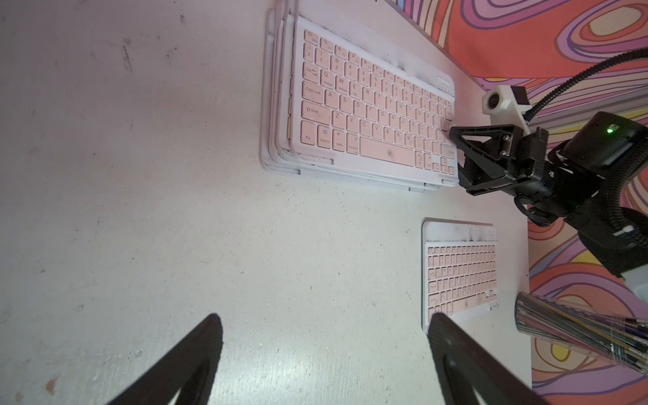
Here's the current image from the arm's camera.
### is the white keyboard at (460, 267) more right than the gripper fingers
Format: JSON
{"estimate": true}

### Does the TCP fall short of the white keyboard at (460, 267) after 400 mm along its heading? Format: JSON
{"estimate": false}

